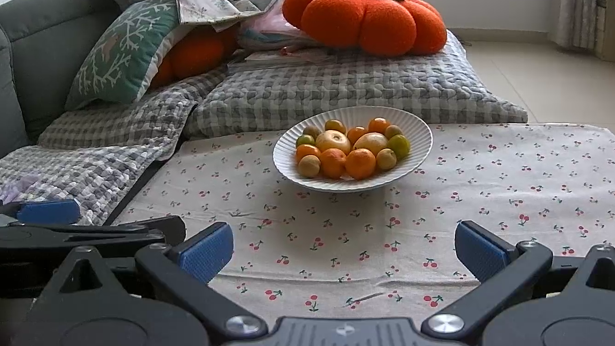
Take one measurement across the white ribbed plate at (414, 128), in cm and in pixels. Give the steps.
Real size ≈ 21.1 cm
Opposite edges: (274, 161), (432, 137)
Size in pixels = √((432 - 274)² + (161 - 137)²) = 160 px
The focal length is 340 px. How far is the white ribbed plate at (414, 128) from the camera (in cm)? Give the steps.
Distance from the camera = focal length · real size / size in pixels = 340 · 21.1 / 160 = 44.8 cm
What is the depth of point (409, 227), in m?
0.37
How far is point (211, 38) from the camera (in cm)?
77.1
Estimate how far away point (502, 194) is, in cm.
39.4
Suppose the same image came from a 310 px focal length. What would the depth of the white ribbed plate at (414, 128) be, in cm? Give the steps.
Distance from the camera = focal length · real size / size in pixels = 310 · 21.1 / 160 = 40.9 cm
